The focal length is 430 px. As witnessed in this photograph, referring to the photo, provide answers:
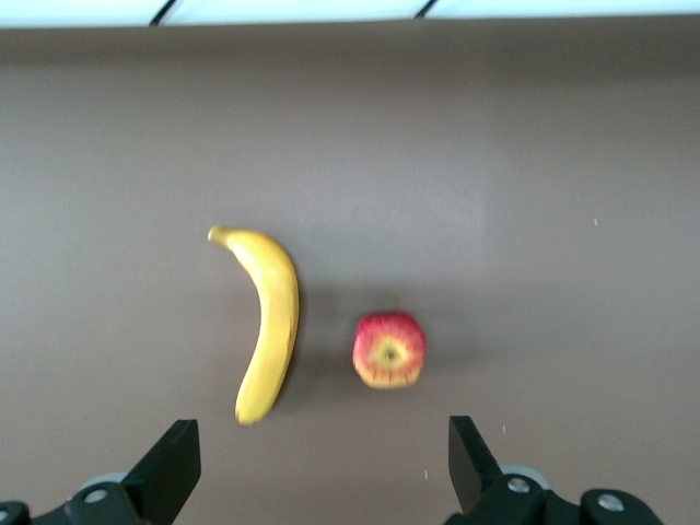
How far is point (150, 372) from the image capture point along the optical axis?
42.7 centimetres

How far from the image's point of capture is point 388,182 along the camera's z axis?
41.0 centimetres

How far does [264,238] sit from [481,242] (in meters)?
0.207

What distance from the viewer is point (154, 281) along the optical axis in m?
0.423

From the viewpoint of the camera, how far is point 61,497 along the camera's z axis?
0.437 meters

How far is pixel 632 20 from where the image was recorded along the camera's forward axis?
15.52 inches

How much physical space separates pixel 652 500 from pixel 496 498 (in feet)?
1.444

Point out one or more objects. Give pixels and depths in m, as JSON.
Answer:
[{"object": "banana", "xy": [271, 324], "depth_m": 0.382}]

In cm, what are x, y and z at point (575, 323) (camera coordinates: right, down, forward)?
(21.5, 5.4, 40.8)

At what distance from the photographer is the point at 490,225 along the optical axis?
16.04 inches

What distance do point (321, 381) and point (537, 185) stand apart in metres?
0.283

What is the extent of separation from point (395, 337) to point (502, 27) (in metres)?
0.309

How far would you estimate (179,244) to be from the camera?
1.379ft

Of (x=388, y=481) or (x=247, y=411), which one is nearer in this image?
(x=247, y=411)

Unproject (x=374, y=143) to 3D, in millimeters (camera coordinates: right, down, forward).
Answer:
(20, -119, 409)

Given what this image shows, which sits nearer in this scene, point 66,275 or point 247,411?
point 247,411

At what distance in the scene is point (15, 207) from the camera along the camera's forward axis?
1.393 ft
